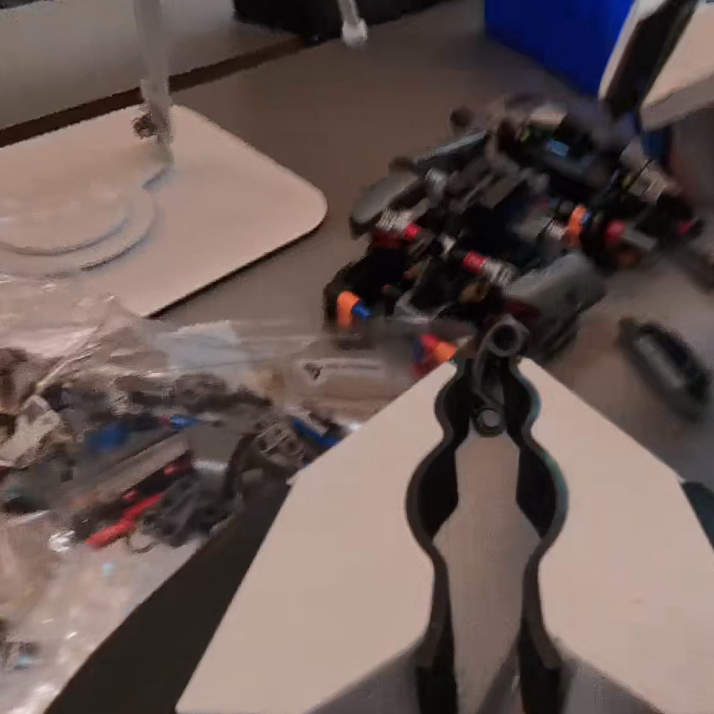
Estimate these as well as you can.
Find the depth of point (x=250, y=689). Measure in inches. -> 2.6 inches
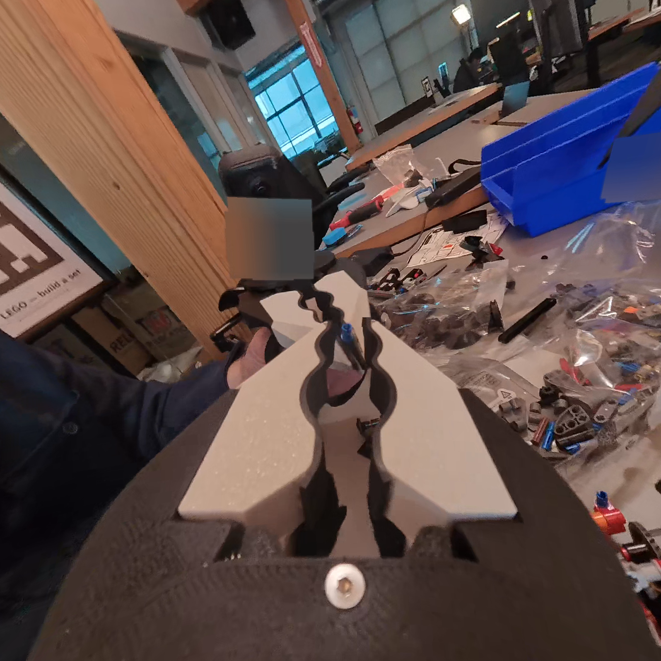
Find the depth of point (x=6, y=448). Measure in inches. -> 11.7 inches
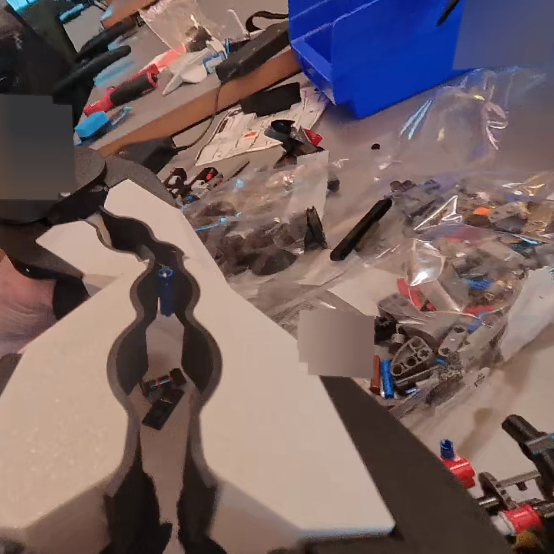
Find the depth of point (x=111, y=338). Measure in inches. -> 3.6 inches
